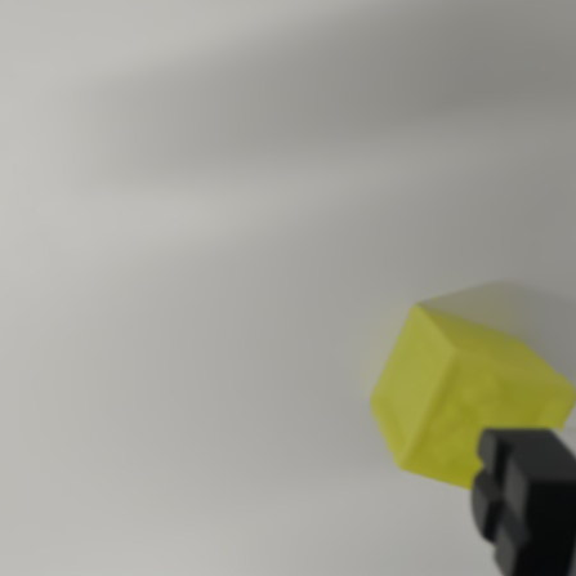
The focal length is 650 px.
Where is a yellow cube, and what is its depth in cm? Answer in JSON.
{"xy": [456, 379], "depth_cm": 25.0}
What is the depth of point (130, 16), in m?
0.26
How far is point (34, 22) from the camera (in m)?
0.26
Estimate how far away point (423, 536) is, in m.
0.34
